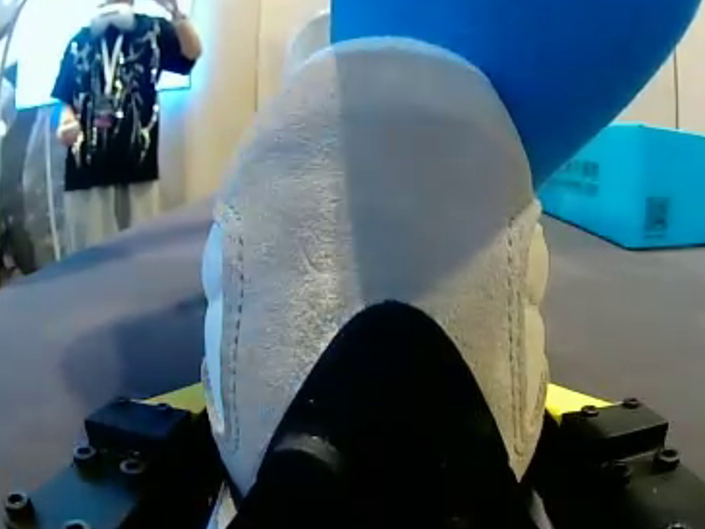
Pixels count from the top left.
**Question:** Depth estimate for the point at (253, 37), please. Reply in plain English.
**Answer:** It's about 180.7 centimeters away.

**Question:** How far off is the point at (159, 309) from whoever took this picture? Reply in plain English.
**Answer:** Roughly 26.4 centimeters from the viewpoint.

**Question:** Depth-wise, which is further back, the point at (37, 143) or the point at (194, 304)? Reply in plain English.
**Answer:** That would be the point at (37, 143).

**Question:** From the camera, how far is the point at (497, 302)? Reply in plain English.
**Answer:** 7.1 centimeters or so.

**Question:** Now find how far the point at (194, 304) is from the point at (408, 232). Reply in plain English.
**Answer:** ~24.6 centimeters

